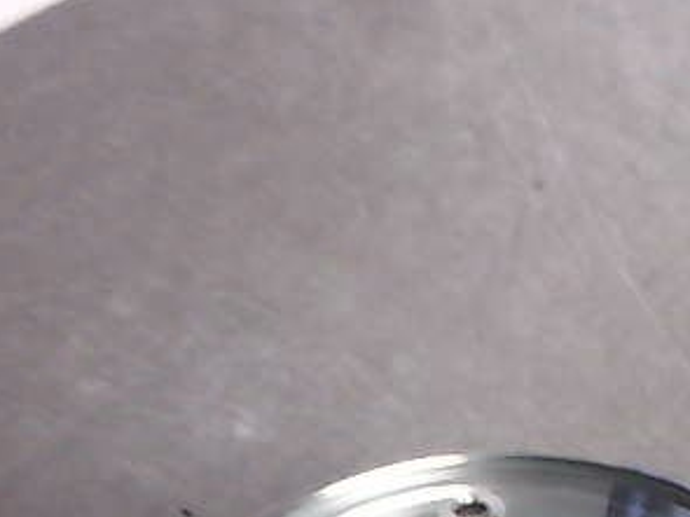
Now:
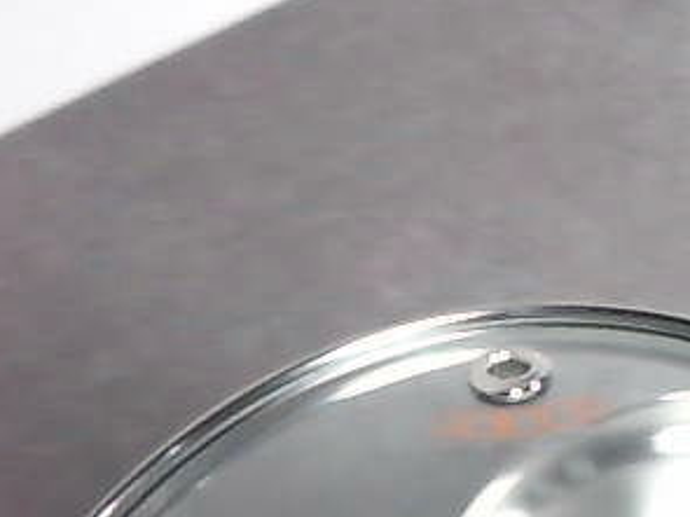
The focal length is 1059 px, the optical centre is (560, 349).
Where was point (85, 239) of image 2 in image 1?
out of view
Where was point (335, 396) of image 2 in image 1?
moved
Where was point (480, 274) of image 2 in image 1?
[207, 346]
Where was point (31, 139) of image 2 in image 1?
out of view
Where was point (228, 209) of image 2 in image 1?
out of view
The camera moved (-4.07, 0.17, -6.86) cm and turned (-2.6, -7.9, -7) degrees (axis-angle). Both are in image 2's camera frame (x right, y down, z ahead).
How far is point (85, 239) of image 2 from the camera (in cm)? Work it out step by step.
Same point in image 1: out of view, so can't triangulate
Estimated depth: about 50.7 cm
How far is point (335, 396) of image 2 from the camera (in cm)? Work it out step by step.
Same point in image 1: it moved, so can't triangulate
Estimated depth: about 17.2 cm
